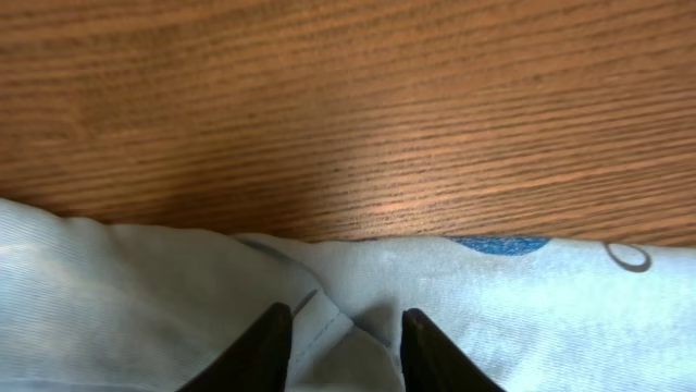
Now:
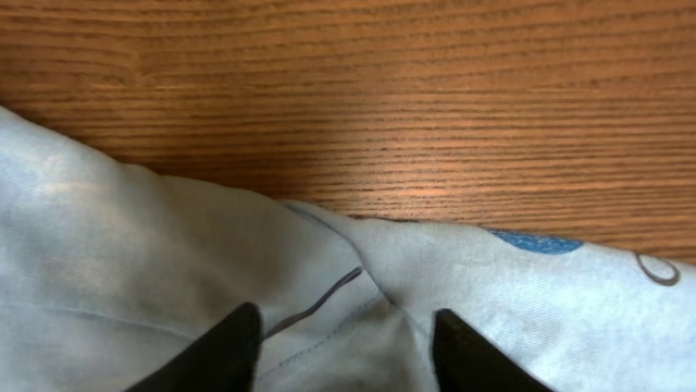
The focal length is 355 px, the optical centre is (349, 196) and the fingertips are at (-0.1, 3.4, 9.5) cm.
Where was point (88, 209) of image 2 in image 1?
[31, 270]
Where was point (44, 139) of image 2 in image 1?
out of view
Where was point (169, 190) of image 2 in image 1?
[115, 239]
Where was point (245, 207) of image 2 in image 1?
[197, 247]
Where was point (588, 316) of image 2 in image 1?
[565, 313]
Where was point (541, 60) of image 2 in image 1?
[481, 64]
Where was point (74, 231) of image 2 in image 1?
[18, 295]
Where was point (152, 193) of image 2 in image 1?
[98, 244]
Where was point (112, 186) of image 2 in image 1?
[55, 243]
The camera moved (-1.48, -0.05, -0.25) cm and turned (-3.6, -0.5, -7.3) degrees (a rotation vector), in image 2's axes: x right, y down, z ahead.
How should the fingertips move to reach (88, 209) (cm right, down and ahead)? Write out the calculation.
In image 1: (31, 270)
Lens distortion: small
Corrected for the turn = (31, 270) rotated by (3.6, 0.5, 7.3) degrees = (34, 207)
Shift in x = 34 - 88 = -54 px
Pixels from centre = 34 - 349 = -315 px
Depth = (focal length * move right - pixels from centre * move ahead) / shift = (355 * (-1.48) - (-315) * (-0.25)) / (-54) = (-525.4 - 78.75) / (-54) = -604.15 / (-54) = 11.2 cm
Right of the camera: about -8.4 cm
Down from the camera: about 0.4 cm
From the fingertips = (right, down, depth) - fingertips = (-8.4, 0.4, 11.2) - (-0.1, 3.4, 9.5) = (-8.3, -3.0, 1.7) cm
Between the fingers? no
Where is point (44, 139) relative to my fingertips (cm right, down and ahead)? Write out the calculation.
In image 1: out of view, so can't triangulate
Depth: about 11.1 cm
Right of the camera: about -9.7 cm
Down from the camera: about -1.8 cm
From the fingertips = (right, down, depth) - fingertips = (-9.7, -1.8, 11.1) - (-0.1, 3.4, 9.5) = (-9.6, -5.2, 1.6) cm
Between the fingers? no
